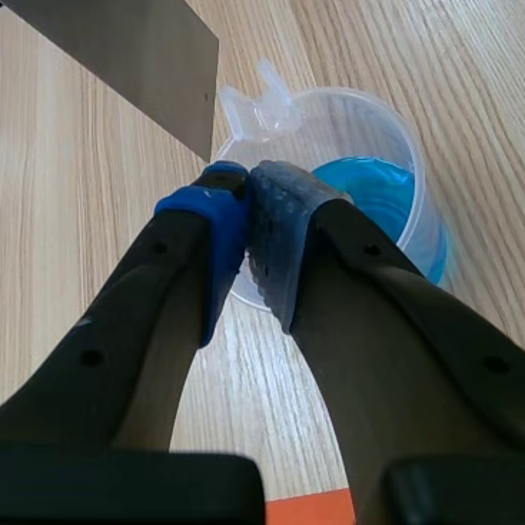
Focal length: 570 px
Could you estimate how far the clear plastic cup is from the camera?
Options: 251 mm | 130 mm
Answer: 251 mm
